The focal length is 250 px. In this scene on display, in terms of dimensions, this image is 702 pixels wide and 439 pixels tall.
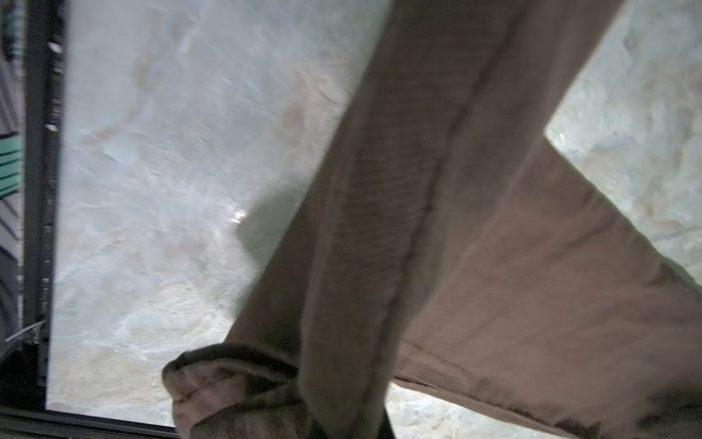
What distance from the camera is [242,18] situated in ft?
0.381

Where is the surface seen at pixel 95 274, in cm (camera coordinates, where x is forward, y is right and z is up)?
(17.5, -17.8, -3.2)

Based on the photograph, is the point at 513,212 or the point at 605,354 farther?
the point at 605,354

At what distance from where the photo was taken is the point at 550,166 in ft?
0.589

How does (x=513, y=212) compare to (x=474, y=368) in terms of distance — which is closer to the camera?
(x=513, y=212)

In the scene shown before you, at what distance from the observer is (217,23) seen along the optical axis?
116 mm

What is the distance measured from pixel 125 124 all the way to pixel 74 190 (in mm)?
55

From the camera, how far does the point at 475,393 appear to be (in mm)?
307

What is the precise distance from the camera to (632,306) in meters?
0.258

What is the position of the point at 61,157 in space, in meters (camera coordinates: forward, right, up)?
(0.137, -0.159, 0.036)

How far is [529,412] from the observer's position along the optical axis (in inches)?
13.43

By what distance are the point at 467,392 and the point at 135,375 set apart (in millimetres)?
361

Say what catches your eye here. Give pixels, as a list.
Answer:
- trousers (456, 227)

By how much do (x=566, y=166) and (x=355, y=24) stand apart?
16.9cm

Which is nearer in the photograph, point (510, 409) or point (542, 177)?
point (542, 177)

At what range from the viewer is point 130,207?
0.154 metres

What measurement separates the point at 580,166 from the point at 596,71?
0.057 meters

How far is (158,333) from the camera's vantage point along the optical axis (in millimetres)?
209
